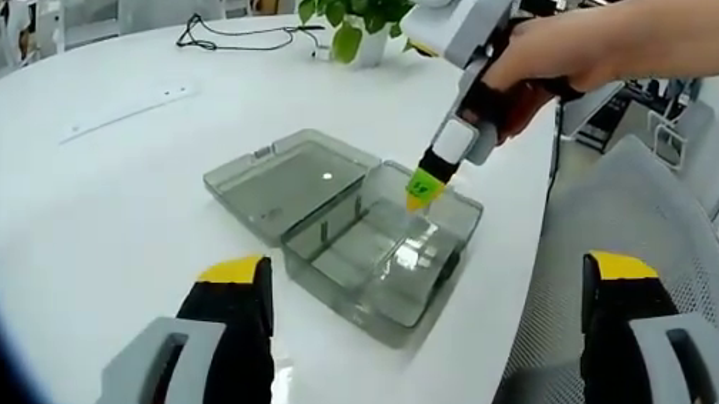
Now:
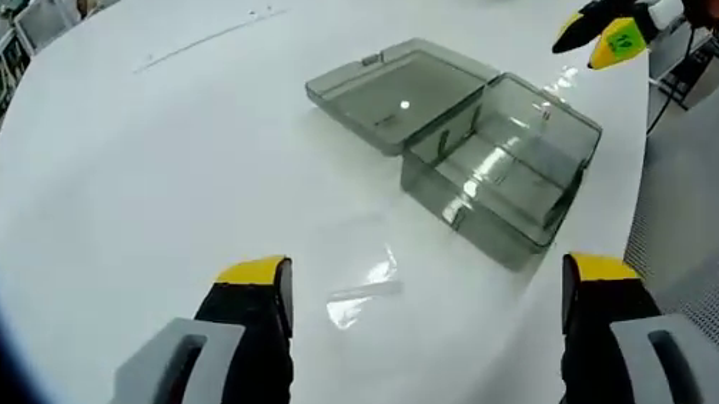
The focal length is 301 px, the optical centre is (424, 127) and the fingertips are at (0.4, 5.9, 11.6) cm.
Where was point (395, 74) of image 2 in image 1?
[286, 166]
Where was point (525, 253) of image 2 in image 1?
[403, 332]
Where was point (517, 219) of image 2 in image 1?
[395, 300]
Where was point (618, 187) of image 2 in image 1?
[508, 259]
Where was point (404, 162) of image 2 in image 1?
[284, 254]
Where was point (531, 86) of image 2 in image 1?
[411, 172]
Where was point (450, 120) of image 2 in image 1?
[330, 211]
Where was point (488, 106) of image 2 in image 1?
[369, 194]
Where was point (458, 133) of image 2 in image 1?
[341, 221]
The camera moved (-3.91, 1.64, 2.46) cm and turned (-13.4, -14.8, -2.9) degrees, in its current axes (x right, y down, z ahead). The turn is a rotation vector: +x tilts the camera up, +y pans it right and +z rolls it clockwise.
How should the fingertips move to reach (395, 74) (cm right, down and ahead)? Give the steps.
Same point in image 1: (286, 166)
Lens distortion: too large to triangulate
Depth ≈ 30.0 cm
Right of the camera = (x - centre x) × depth / focal length = (395 - 424) × 30.0 / 301 = -2.9 cm
Down from the camera = (y - centre y) × depth / focal length = (74 - 127) × 30.0 / 301 = -5.3 cm
Offset = (right, down, depth) - fingertips = (-2.9, -5.3, 30.0) - (0.4, 5.9, 11.6) = (-3.3, -11.2, 18.4) cm
Between the fingers? no
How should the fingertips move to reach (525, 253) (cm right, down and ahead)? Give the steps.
Same point in image 1: (403, 332)
Lens distortion: too large to triangulate
Depth ≈ 16.7 cm
Right of the camera ≈ 6.3 cm
Down from the camera ≈ 7.8 cm
Offset = (right, down, depth) - fingertips = (6.3, 7.8, 16.7) - (0.4, 5.9, 11.6) = (5.9, 1.9, 5.1) cm
Between the fingers? no
